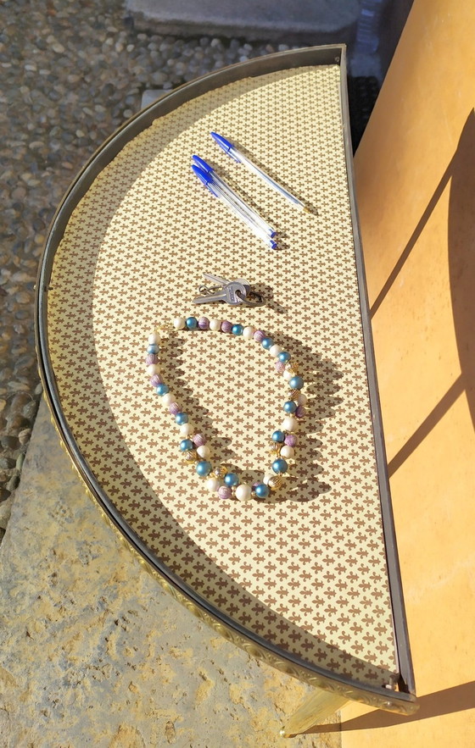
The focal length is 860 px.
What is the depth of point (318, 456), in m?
0.872
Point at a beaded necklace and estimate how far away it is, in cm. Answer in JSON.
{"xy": [198, 440], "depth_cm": 86.3}
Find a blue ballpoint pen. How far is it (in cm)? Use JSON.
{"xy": [255, 169], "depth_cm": 106.8}
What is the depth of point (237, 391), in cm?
90.1
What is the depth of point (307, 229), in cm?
102.7
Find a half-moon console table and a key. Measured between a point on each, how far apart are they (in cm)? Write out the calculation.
Half-moon console table: at (230, 381), depth: about 90.7 cm
Key: at (225, 295), depth: about 95.6 cm
Gap across the image: about 9.6 cm
Depth gap = 95.6 - 90.7 = 4.9 cm
Distance = sqrt(gap across the image^2 + depth gap^2) = sqrt(9.6^2 + 4.9^2) = 10.8 cm
